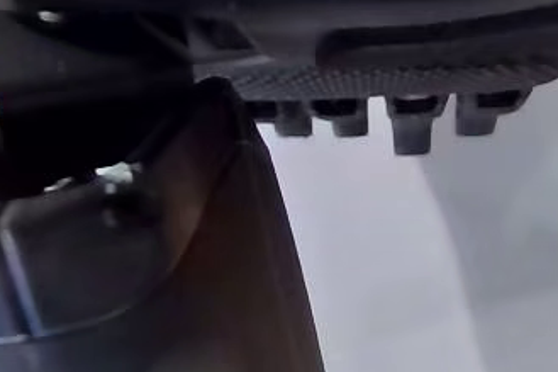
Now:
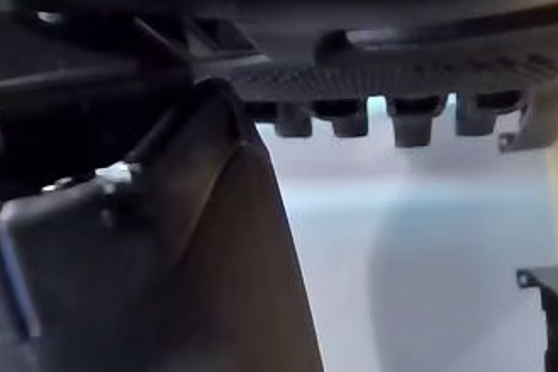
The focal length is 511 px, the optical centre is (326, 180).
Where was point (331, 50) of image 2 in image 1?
on the gripper
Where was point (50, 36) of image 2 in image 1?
on the gripper
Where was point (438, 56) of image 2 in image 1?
on the gripper
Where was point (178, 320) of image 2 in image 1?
on the gripper
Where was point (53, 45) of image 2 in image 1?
on the gripper
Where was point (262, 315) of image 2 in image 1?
on the gripper
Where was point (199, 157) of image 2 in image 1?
on the gripper
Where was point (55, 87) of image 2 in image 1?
on the gripper
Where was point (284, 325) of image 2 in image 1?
on the gripper
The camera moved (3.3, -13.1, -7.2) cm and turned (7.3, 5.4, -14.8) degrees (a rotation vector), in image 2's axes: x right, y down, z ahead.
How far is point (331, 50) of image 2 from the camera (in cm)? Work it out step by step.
Match in image 1: it moves with the camera, so can't triangulate
Depth ≈ 7.4 cm
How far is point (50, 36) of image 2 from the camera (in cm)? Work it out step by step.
Match in image 1: it moves with the camera, so can't triangulate
Depth ≈ 6.3 cm
